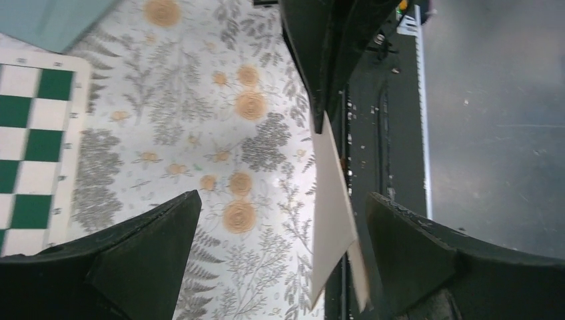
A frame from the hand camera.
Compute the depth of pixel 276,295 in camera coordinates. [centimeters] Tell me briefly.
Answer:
Approximately 35.0 centimeters.
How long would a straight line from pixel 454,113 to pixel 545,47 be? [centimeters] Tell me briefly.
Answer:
Somewhere around 25.6 centimeters.
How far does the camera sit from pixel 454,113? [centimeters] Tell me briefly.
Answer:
Approximately 44.9 centimeters.
